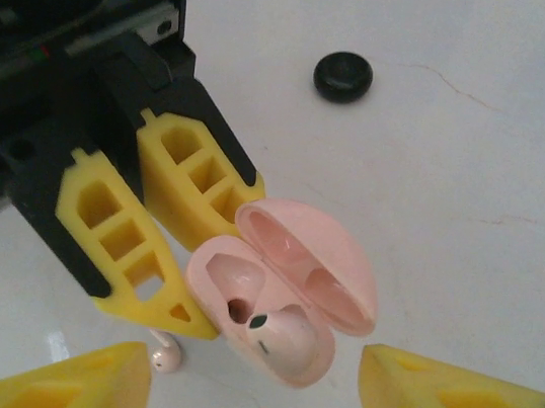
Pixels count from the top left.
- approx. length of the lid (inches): 1.6
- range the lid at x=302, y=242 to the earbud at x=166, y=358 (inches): 6.9
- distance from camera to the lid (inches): 3.8
